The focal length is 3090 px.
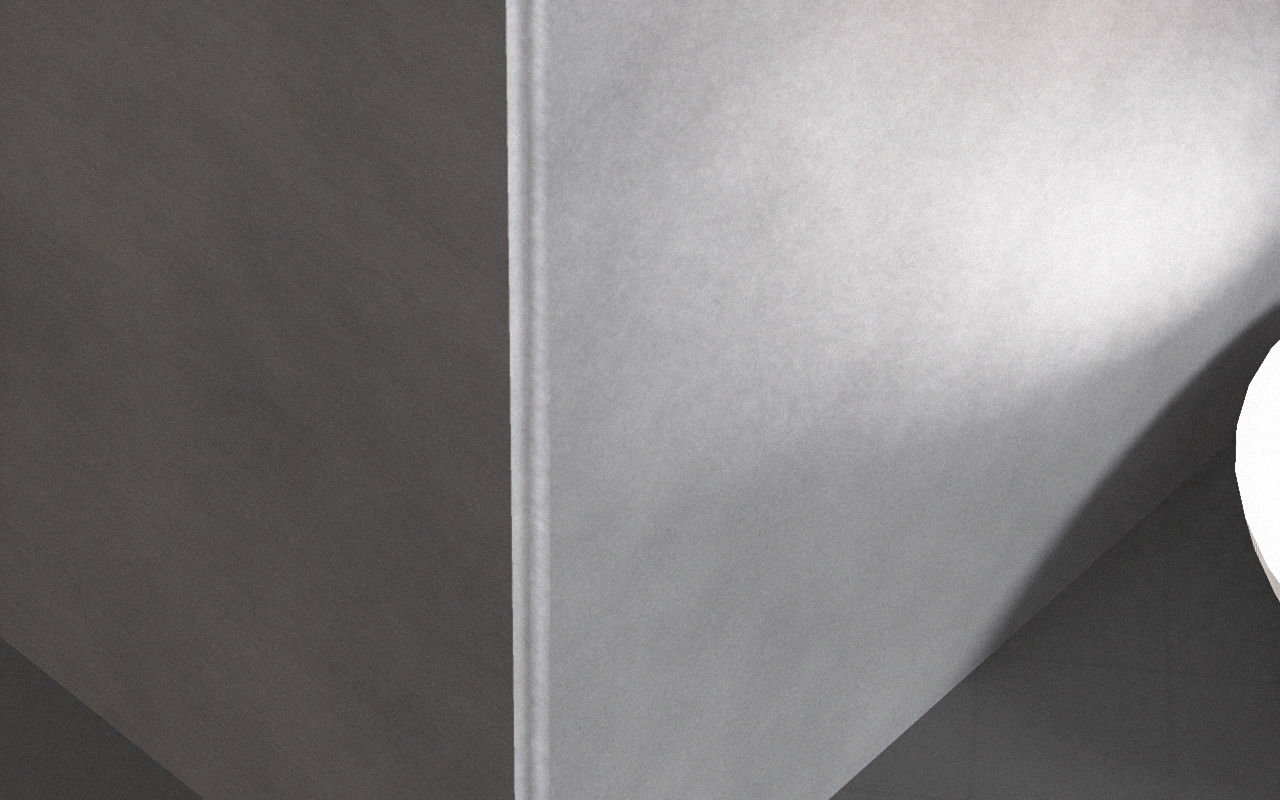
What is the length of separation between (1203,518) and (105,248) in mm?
240

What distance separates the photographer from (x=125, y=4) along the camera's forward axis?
0.43m

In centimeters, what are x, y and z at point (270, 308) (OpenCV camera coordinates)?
(-5.3, -1.3, 44.2)

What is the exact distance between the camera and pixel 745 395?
452mm

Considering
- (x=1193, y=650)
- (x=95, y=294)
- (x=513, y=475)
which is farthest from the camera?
(x=1193, y=650)

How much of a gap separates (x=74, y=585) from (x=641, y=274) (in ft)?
0.56

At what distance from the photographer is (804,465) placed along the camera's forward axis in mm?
479

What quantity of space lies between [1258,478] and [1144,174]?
7.3 centimetres

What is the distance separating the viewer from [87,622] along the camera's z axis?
1.788 ft

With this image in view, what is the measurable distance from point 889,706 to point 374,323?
0.542 ft

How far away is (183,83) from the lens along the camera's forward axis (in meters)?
0.43

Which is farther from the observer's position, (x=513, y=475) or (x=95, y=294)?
(x=95, y=294)

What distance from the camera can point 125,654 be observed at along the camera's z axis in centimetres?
54.1

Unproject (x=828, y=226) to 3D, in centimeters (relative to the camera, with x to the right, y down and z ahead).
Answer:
(2.7, -2.5, 44.6)

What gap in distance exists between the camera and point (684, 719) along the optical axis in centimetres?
49.1

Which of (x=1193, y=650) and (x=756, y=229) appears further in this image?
(x=1193, y=650)

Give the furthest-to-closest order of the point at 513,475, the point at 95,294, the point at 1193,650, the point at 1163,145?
the point at 1193,650, the point at 1163,145, the point at 95,294, the point at 513,475

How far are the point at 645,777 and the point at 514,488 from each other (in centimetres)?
8.5

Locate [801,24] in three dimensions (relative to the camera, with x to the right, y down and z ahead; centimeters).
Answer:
(2.2, -5.0, 41.2)

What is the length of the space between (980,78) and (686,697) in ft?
0.35

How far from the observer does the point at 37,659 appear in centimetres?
57.0

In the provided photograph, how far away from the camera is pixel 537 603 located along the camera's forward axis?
0.44m

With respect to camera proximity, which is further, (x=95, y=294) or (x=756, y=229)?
(x=95, y=294)
